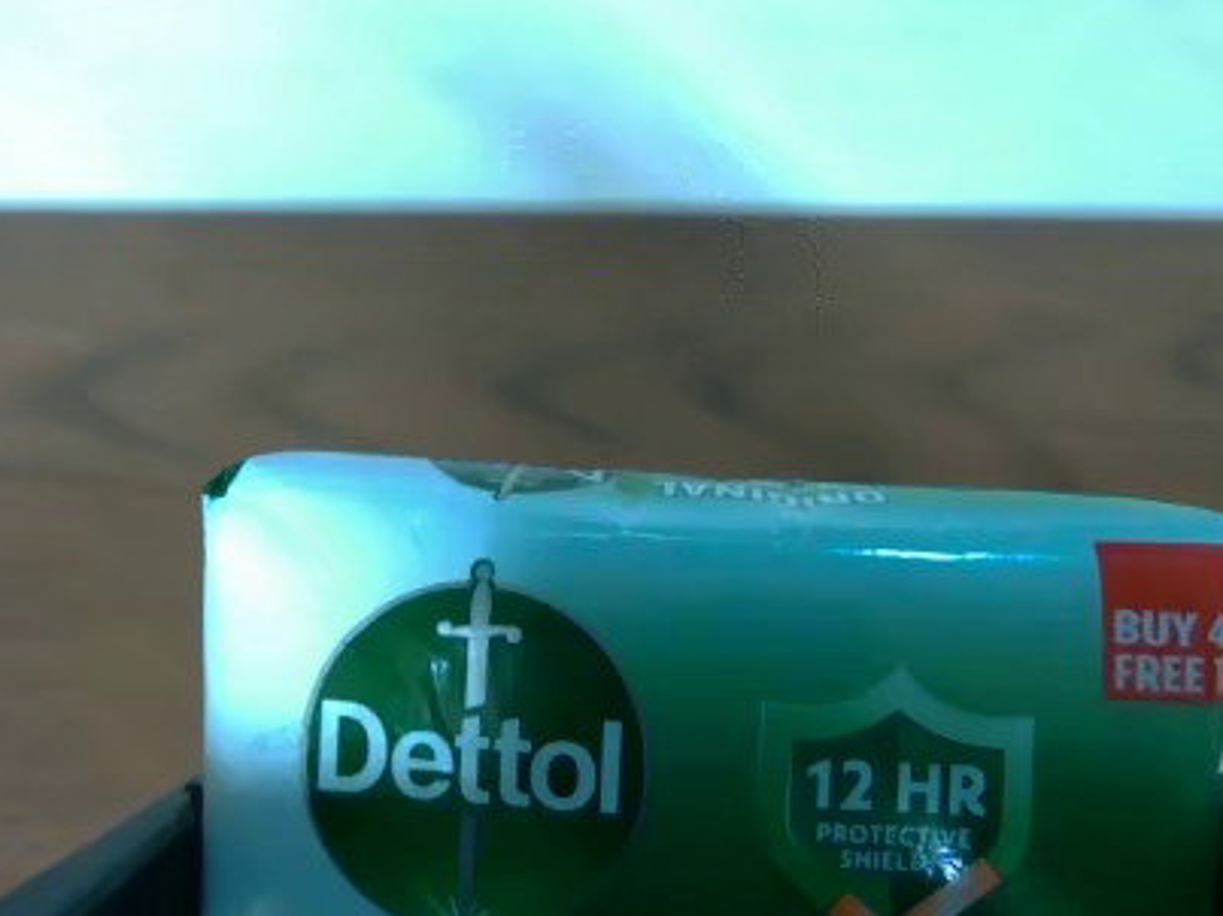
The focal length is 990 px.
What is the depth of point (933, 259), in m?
0.503
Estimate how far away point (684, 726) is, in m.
0.076
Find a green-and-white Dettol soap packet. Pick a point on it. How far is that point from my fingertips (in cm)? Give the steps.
Where the fingertips would meet: at (668, 821), depth ≈ 9.5 cm
Green-and-white Dettol soap packet: at (687, 747), depth ≈ 7.6 cm
Forward = object depth - fingertip depth = 7.6 - 9.5 = -1.9 cm
Right of the fingertips ≈ 0.2 cm
Down from the fingertips ≈ -1.2 cm
Straight-line distance = √(forward² + right² + down²) = √((-1.9)² + 0.2² + (-1.2)²) = 2.3 cm
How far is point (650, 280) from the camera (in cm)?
48.0
